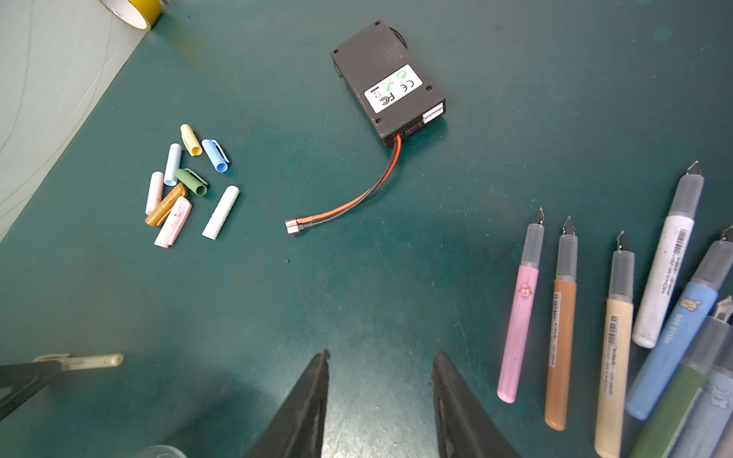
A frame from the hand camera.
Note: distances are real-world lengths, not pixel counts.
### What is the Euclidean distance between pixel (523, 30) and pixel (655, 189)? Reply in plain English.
Looks like 186 mm.

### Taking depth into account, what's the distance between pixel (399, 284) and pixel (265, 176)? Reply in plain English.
It comes to 194 mm.

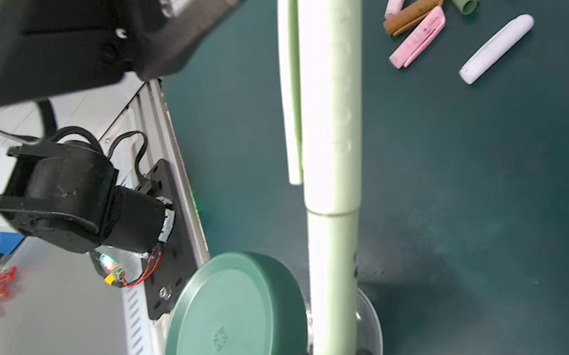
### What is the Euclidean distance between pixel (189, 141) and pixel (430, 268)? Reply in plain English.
Looks like 367 mm.

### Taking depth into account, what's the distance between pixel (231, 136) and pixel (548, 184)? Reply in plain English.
It comes to 331 mm.

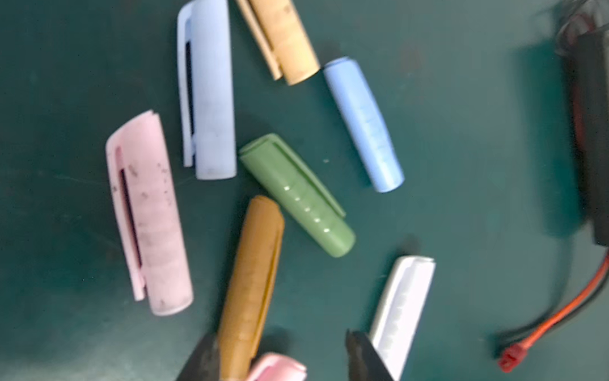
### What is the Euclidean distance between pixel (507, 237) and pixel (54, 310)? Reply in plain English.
Looks like 235 mm.

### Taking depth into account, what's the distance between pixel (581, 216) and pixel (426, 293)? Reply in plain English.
It comes to 169 mm.

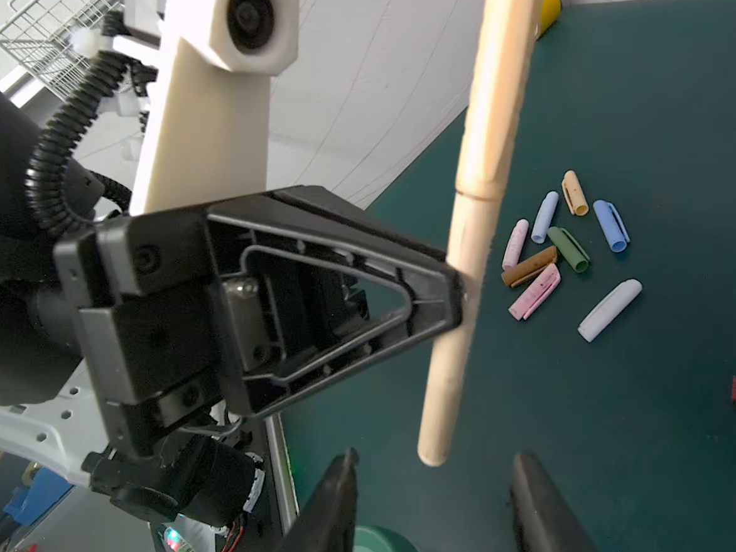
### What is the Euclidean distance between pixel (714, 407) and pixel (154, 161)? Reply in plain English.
Looks like 314 mm.

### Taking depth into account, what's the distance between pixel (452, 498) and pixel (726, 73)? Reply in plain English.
It comes to 454 mm.

